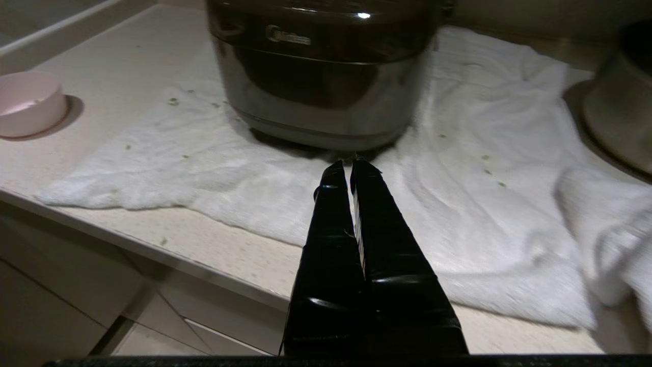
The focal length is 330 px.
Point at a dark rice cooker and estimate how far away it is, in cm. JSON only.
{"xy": [326, 67], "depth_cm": 30.9}
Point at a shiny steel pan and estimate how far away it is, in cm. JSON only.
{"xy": [619, 112], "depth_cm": 41.1}
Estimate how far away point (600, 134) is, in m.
0.441
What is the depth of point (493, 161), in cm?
42.5
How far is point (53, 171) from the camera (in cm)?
43.4
